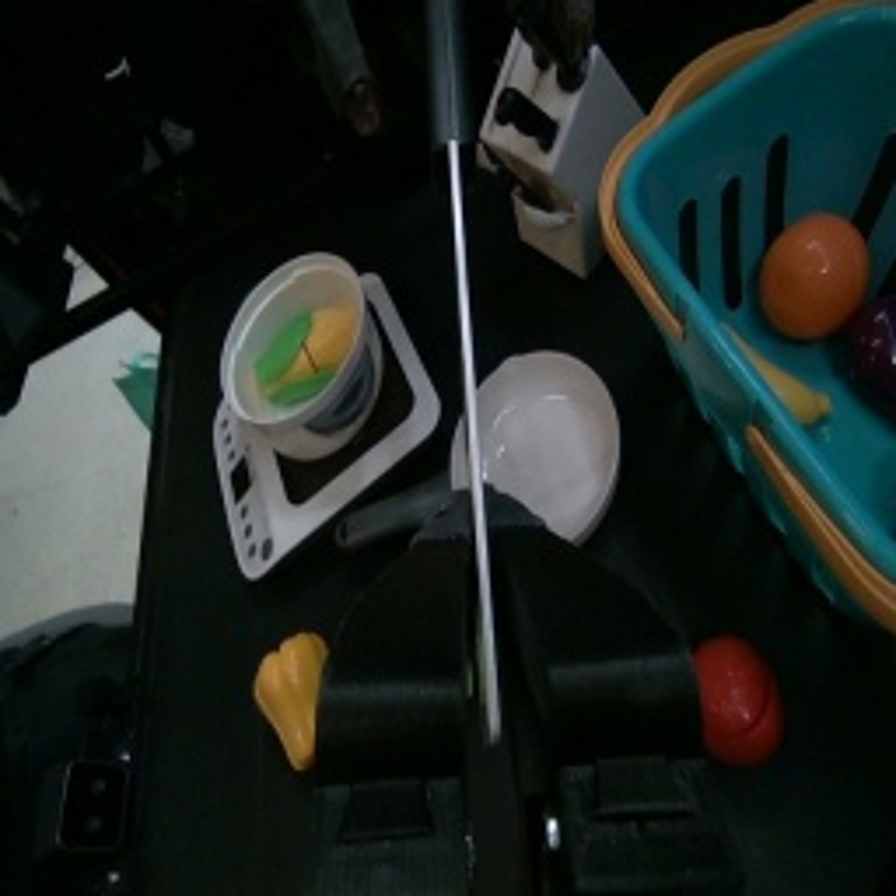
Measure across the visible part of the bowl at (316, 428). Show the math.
Physical size ≈ 12.1 cm
Edges: (221, 387), (377, 335)
Size in the image = √((377 - 221)² + (387 - 335)²) = 164 px
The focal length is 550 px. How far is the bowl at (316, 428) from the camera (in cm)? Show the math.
Depth = focal length · physical size / size in the image = 550 · 12.1 / 164 = 40.6 cm
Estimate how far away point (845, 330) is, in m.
0.340
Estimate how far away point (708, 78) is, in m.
0.326
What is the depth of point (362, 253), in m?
0.574
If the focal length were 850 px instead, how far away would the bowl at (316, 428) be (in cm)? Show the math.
Depth = focal length · physical size / size in the image = 850 · 12.1 / 164 = 62.7 cm
